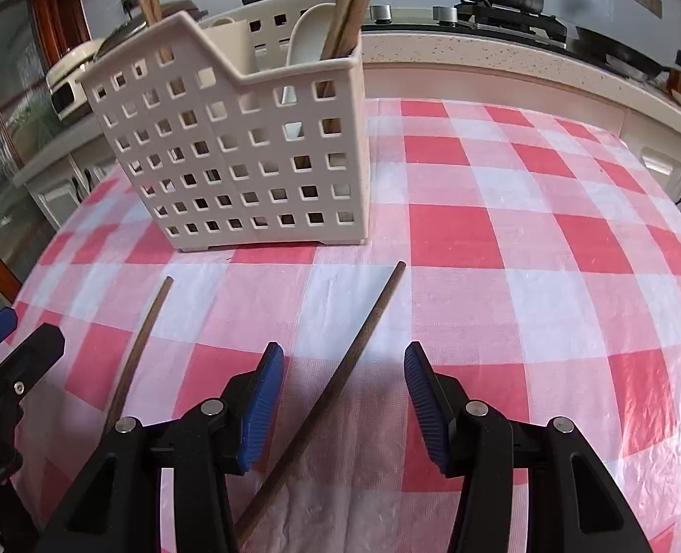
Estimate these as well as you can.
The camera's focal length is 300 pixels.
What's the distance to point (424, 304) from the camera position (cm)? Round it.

around 15cm

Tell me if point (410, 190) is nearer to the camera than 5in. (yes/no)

no

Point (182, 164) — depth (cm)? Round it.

around 14cm

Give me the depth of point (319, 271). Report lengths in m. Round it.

around 0.17m

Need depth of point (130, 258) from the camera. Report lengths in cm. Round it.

around 21cm

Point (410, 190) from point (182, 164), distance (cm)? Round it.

around 16cm

